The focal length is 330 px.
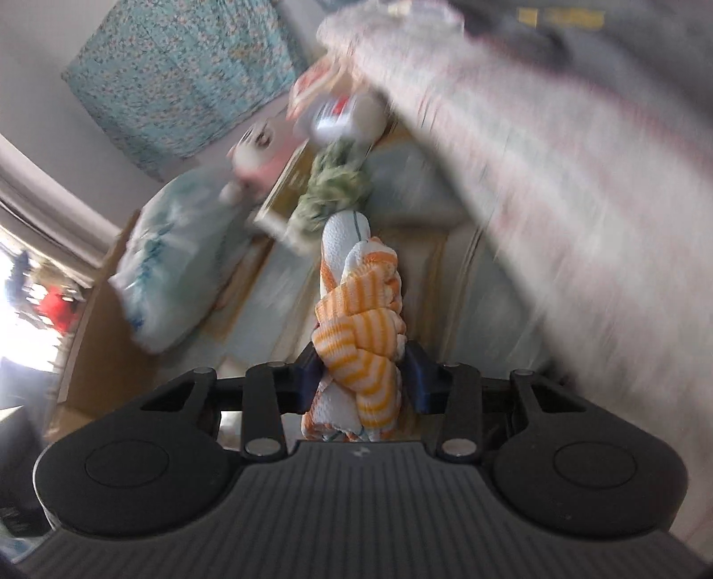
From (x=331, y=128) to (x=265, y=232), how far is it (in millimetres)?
128

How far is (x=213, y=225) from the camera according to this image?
1.054 feet

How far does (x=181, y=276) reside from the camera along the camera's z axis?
0.987 feet

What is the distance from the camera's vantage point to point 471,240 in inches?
6.68

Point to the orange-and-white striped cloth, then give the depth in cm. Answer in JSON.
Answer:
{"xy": [356, 329], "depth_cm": 11.9}

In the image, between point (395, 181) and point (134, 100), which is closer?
point (395, 181)

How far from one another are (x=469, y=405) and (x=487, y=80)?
0.530 ft

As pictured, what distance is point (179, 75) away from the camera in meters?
1.422

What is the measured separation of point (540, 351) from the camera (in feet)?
0.397

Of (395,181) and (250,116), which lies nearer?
(395,181)

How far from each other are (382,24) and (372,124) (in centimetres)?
16.2

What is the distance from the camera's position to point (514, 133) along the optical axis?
125mm

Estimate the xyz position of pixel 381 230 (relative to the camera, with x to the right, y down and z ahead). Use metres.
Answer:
(0.013, -0.027, 0.217)

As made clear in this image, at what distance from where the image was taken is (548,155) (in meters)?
0.109

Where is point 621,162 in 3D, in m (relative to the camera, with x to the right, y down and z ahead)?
(0.093, -0.039, 0.087)

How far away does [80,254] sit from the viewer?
4.327 feet

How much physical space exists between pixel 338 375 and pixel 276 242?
22.0 centimetres

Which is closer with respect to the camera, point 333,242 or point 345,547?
point 345,547
